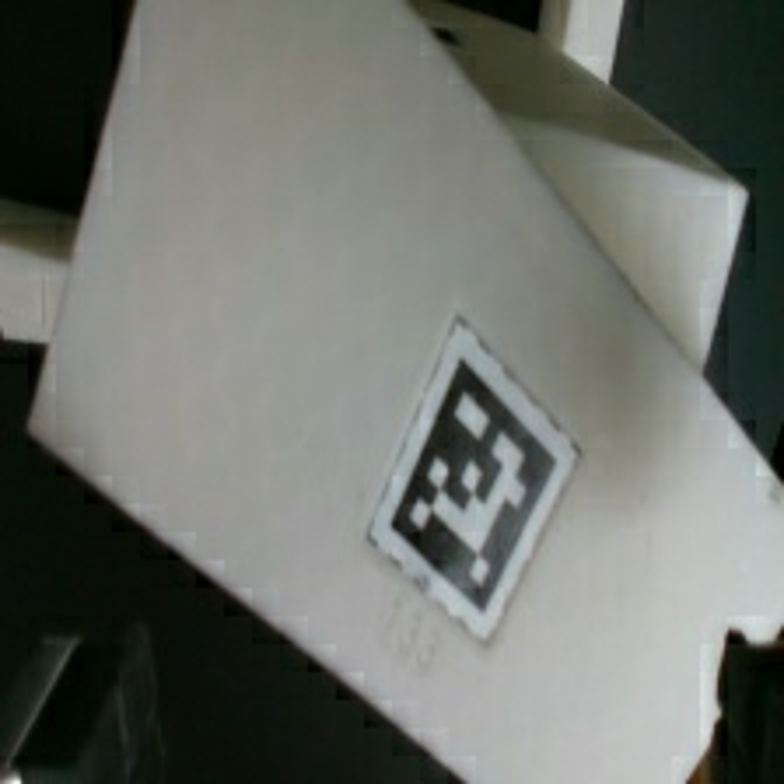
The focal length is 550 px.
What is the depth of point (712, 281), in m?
0.119
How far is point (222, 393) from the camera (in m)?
0.081
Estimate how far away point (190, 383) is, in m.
0.081
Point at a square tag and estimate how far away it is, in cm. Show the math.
Position in the image: (481, 470)
Endpoints: (404, 447), (546, 515)
Apparent size = sqrt((546 - 404)^2 + (515 - 447)^2) = 157 px
Real size: about 2.4 cm
Depth = focal length * real size / apparent size = 550 * 2.4 / 157 = 8.4 cm
